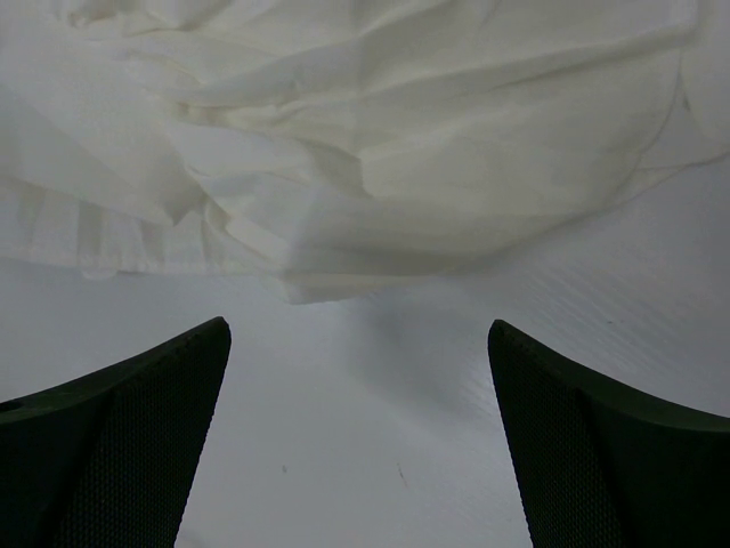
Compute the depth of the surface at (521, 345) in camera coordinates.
Around 11.7 centimeters.
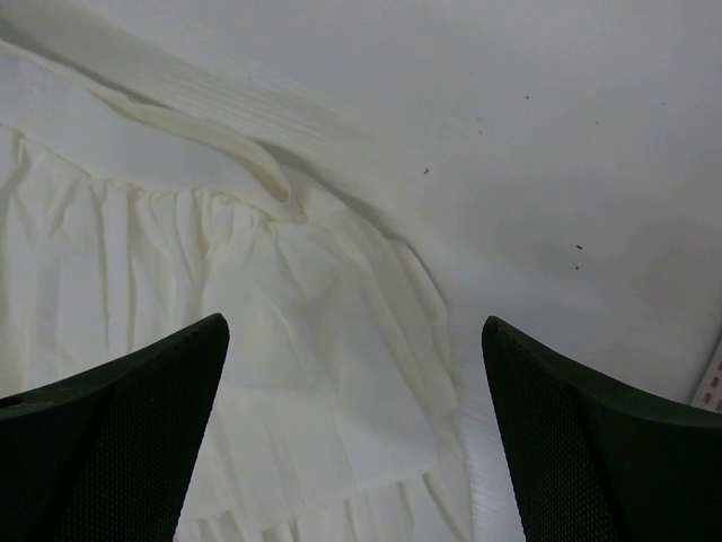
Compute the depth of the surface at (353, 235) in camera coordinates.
Around 23.2 centimeters.
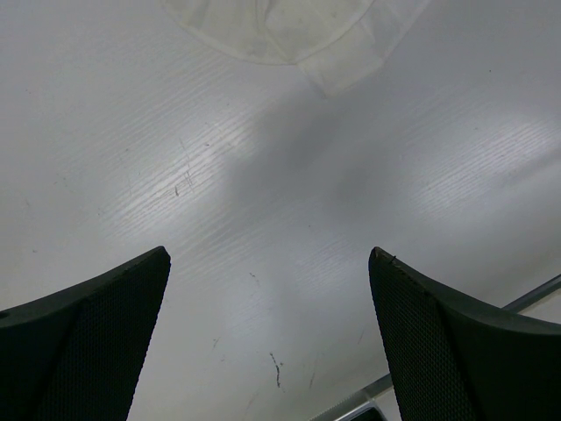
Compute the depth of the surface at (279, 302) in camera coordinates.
Around 32.7 centimeters.
